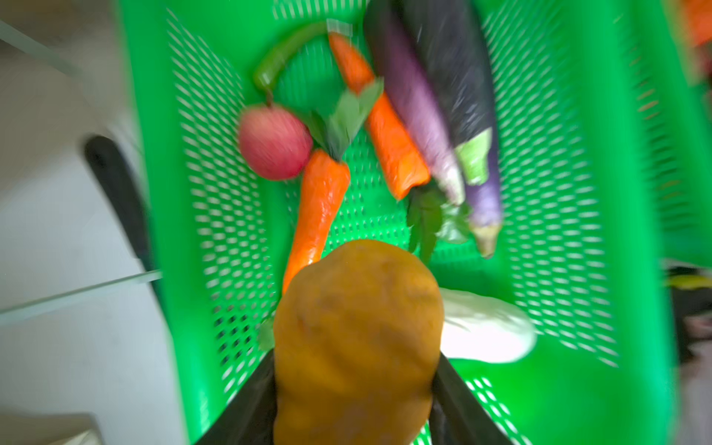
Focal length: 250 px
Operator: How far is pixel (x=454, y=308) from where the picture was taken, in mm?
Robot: approximately 183mm
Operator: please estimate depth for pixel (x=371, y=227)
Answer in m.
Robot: approximately 0.225m
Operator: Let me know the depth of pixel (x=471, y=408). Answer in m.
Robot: approximately 0.066m
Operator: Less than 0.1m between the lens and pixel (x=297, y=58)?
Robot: nope
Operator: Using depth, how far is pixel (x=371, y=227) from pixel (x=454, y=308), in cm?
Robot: approximately 9.1cm
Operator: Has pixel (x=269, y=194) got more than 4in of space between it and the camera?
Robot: yep
